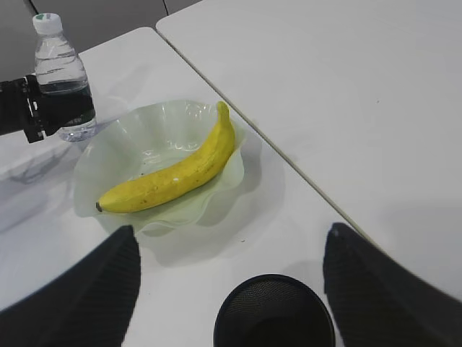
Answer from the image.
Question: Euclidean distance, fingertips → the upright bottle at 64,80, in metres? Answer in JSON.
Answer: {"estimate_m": 0.431}

